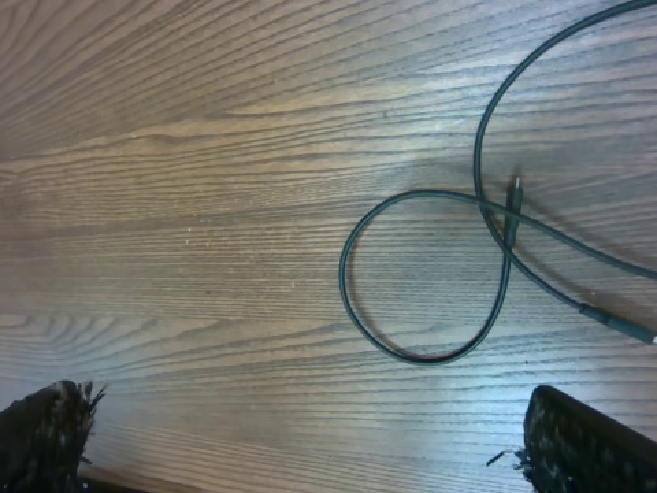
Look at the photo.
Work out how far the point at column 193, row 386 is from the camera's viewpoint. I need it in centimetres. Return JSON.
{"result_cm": 40.3}
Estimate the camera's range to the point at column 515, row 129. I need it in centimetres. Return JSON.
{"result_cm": 25.7}
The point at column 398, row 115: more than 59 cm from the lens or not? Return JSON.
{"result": false}
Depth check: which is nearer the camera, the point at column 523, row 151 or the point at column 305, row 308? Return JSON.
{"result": "point at column 523, row 151"}
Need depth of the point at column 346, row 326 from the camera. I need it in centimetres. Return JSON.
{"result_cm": 33.0}
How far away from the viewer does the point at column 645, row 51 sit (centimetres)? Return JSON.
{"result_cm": 22.7}
